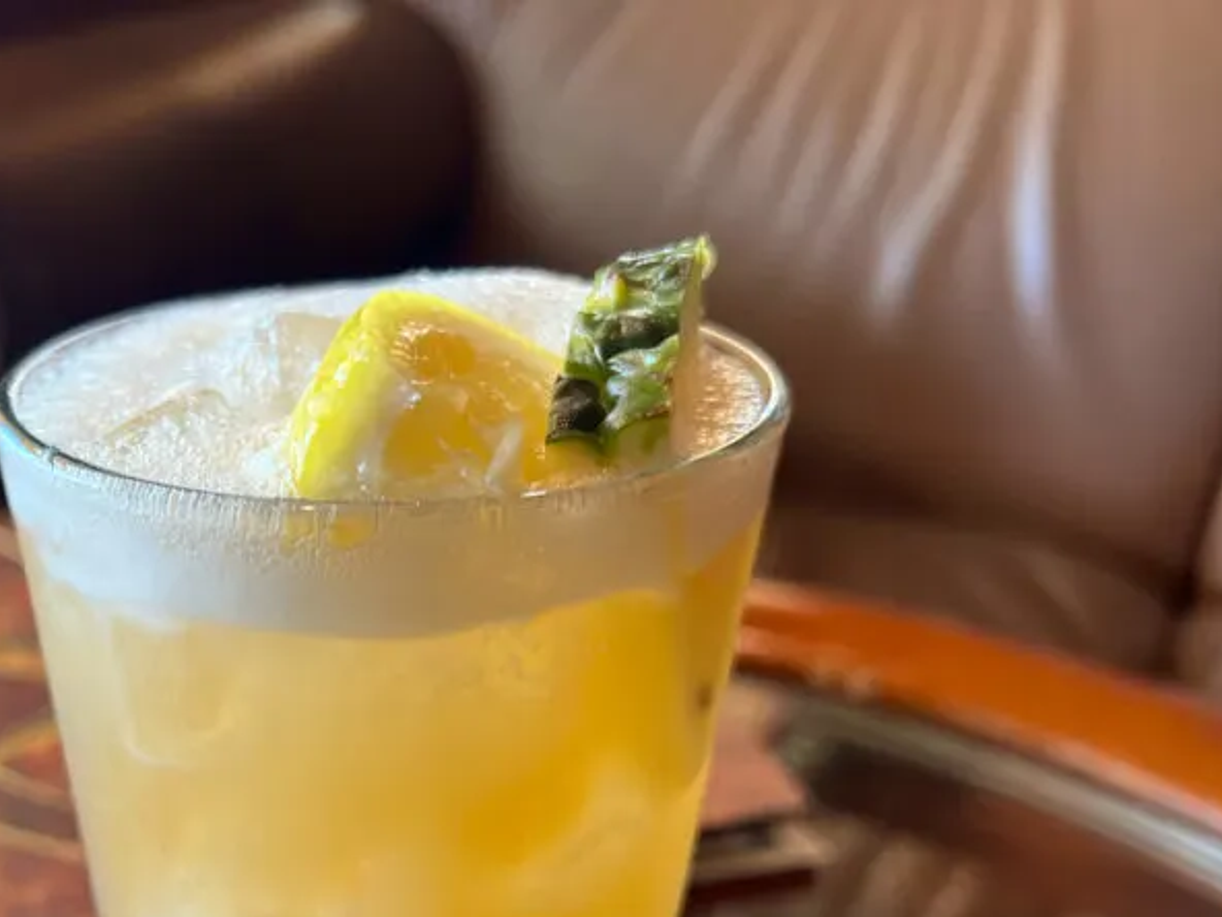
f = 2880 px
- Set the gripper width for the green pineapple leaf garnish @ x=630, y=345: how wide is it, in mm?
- 14 millimeters
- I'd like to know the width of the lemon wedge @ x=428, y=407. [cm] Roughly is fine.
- 3 centimeters
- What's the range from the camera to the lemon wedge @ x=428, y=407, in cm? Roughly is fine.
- 33 centimeters
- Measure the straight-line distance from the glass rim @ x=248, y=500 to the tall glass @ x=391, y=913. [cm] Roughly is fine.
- 6 centimeters
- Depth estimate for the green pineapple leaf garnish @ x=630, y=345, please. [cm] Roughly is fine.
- 33 centimeters
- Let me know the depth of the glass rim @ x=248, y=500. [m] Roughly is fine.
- 0.32 meters
